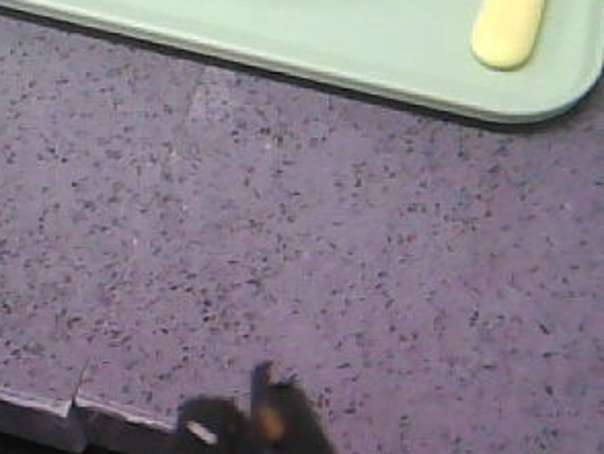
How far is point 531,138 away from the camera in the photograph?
357mm

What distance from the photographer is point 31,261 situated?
1.050ft

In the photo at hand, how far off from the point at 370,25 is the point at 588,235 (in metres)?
0.109

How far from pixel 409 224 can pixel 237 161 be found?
62 mm

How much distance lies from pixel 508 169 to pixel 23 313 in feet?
0.551

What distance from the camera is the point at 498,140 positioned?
0.356 metres

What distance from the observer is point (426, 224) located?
0.337 m

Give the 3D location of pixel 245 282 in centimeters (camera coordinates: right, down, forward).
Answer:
(-1.8, 1.8, 32.2)

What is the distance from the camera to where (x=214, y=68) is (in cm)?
36.4

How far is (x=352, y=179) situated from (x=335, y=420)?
84 mm

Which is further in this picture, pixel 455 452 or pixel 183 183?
pixel 183 183

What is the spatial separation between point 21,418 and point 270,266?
0.296 feet

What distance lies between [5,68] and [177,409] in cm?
14.4

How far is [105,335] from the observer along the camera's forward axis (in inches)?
12.18

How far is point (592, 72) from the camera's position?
0.355 metres

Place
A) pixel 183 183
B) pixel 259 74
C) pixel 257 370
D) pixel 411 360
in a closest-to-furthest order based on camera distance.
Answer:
pixel 257 370
pixel 411 360
pixel 183 183
pixel 259 74

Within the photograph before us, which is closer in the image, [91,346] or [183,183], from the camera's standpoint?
[91,346]

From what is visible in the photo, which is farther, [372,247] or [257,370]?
[372,247]

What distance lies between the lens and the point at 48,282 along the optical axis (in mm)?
317

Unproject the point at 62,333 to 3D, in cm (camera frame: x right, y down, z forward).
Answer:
(-7.4, 3.3, 30.9)

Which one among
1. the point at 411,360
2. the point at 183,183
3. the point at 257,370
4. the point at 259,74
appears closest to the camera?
the point at 257,370

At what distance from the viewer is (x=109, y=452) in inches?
14.66

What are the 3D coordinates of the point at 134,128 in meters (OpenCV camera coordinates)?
(-0.058, -0.034, 0.349)
